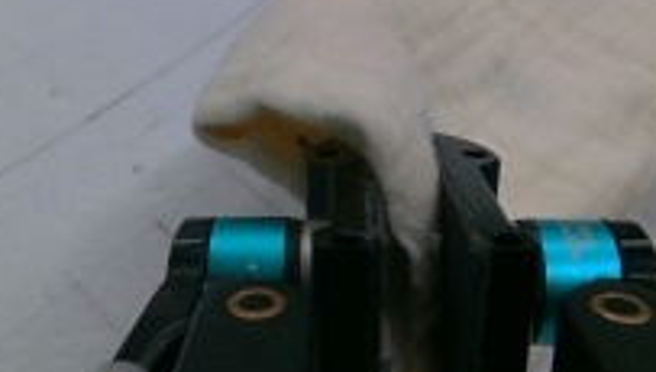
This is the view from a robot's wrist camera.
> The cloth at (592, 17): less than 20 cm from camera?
Yes.
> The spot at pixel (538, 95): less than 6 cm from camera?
No.
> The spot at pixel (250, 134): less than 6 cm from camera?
No.
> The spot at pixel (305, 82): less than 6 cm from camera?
No.
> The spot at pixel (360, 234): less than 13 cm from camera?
Yes.
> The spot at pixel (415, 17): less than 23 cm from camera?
Yes.
